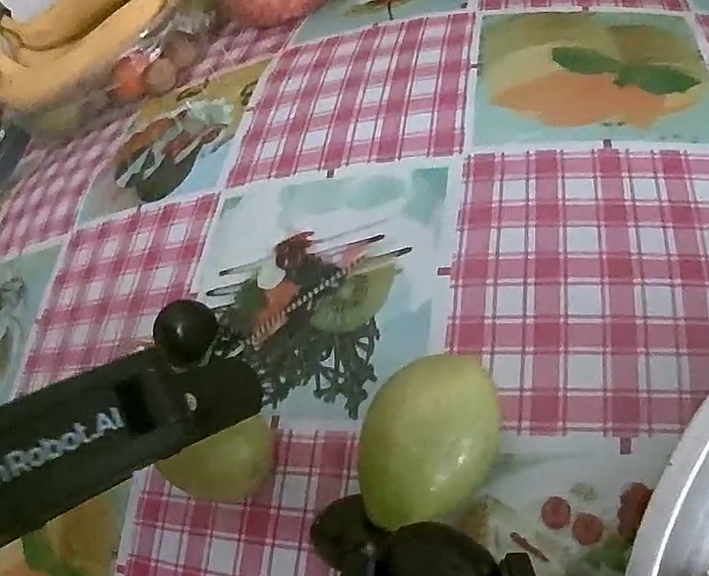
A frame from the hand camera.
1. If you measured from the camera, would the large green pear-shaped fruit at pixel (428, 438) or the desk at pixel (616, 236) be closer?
the large green pear-shaped fruit
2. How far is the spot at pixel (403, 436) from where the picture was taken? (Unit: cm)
15 cm
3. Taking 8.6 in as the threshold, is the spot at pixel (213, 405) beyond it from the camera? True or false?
false
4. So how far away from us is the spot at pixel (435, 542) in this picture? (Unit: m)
0.11 m
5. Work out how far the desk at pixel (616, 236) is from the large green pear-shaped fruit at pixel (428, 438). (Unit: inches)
4 in
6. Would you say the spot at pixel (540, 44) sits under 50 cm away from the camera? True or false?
true
